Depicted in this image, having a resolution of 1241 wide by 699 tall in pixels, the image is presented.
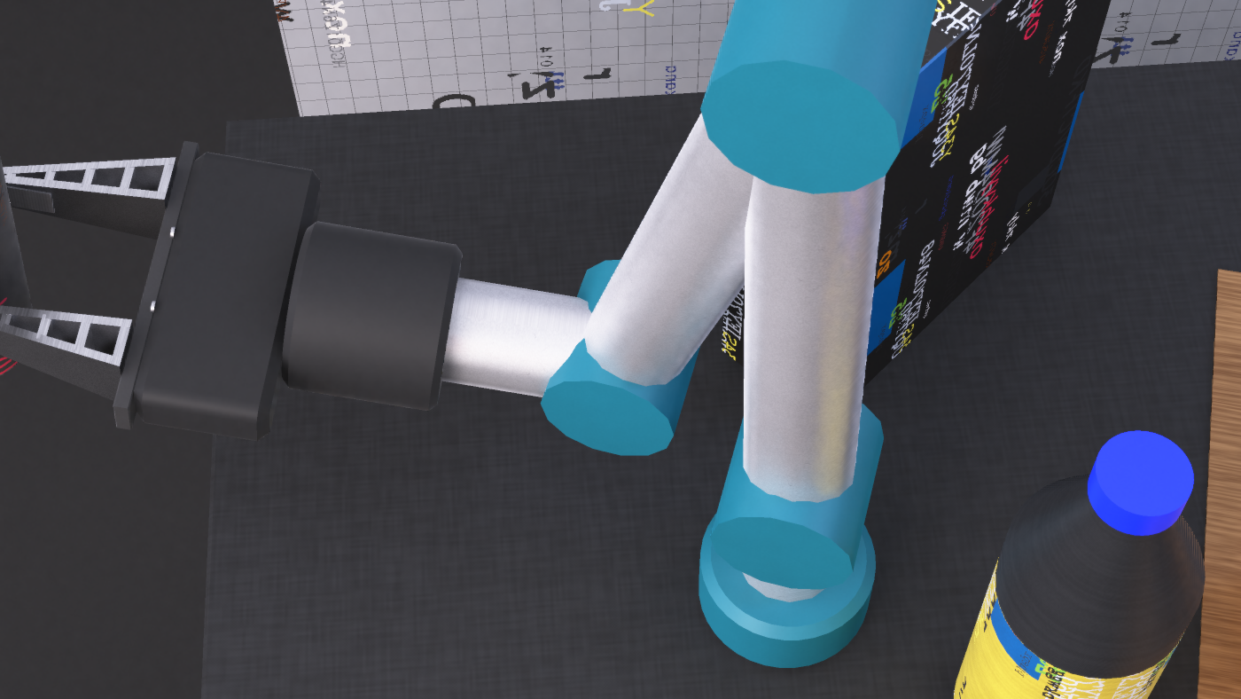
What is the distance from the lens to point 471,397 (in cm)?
86.7

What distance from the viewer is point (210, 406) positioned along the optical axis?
732 mm

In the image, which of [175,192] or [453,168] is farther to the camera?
[453,168]

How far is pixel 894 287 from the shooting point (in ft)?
2.671

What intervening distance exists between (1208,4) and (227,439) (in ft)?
2.463

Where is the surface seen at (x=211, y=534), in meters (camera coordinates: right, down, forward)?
(-0.172, 0.078, 0.833)

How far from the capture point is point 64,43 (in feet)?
6.853

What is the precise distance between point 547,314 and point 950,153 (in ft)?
0.548

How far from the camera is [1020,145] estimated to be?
827 millimetres

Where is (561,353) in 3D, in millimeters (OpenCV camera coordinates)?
(-23, 2, 758)

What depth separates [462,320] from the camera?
2.479 feet

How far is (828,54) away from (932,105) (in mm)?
226

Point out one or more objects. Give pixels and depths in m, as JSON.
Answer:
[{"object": "bottle", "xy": [1091, 582], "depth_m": 0.635}]

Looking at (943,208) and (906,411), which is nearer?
(943,208)

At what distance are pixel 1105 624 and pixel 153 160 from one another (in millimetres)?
400

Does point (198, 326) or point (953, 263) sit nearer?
point (198, 326)

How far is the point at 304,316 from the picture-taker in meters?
0.739

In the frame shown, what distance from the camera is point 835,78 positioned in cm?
49.8
